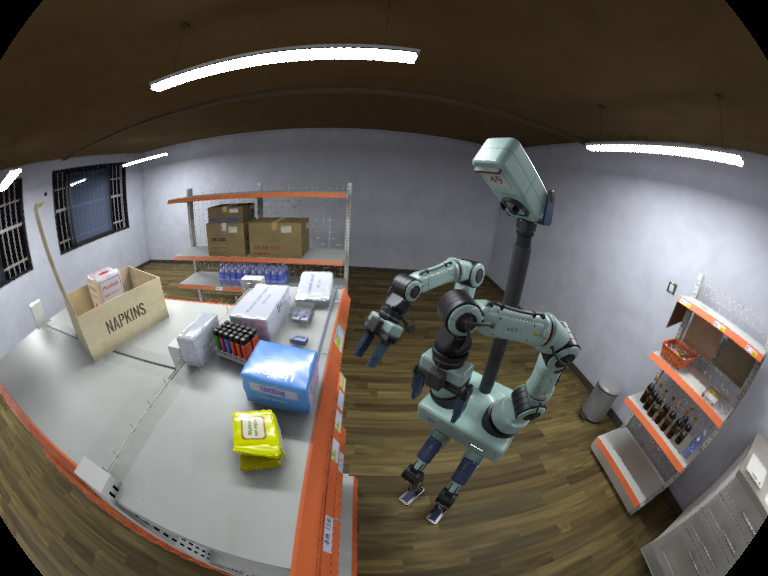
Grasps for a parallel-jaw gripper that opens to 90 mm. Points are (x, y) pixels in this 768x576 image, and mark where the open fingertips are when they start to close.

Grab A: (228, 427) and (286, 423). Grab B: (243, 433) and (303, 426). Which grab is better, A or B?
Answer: A

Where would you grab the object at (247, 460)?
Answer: [[230, 445], [289, 438]]

